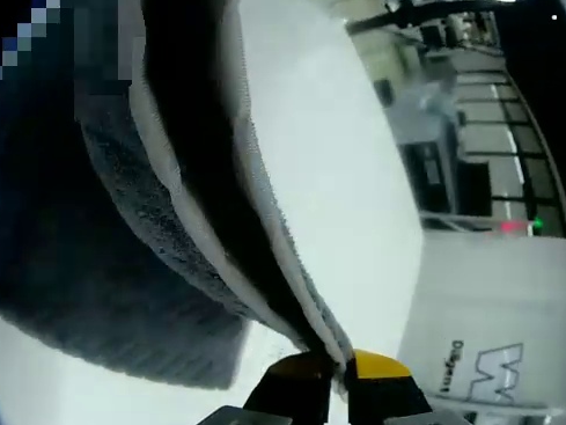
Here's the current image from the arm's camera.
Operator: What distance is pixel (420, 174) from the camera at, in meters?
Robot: 1.99 m
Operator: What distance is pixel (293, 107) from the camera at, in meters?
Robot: 0.29 m
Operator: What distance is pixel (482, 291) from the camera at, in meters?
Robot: 1.64 m
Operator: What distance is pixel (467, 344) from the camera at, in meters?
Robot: 1.53 m
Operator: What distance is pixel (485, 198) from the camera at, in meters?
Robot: 2.41 m
